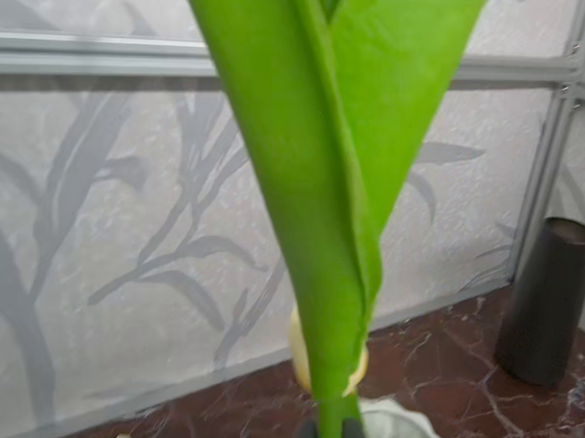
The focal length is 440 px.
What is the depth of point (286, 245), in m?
0.073
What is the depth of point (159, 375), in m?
0.575
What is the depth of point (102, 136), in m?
0.447
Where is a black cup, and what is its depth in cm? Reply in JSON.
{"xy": [546, 303], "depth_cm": 58.7}
